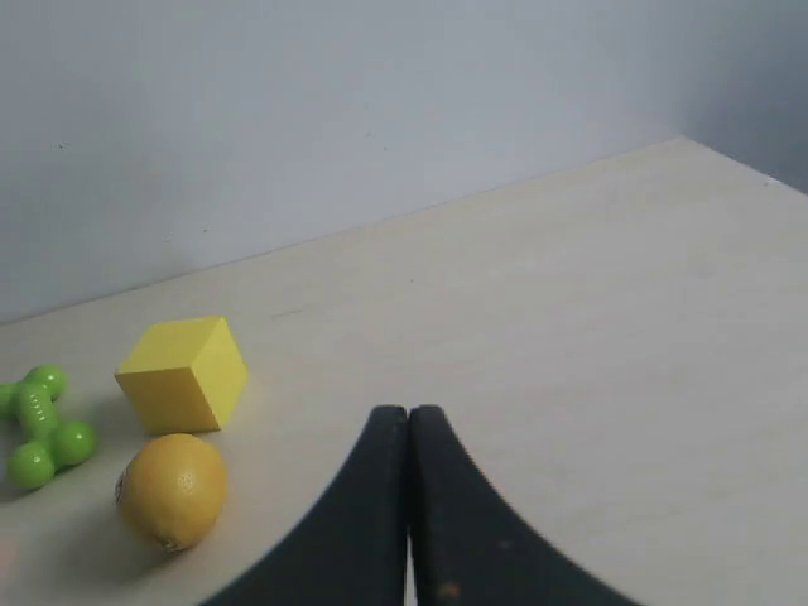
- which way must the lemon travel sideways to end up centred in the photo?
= right
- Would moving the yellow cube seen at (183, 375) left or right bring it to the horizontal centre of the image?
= right
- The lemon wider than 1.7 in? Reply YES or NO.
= YES
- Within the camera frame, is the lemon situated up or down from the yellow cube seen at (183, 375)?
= down
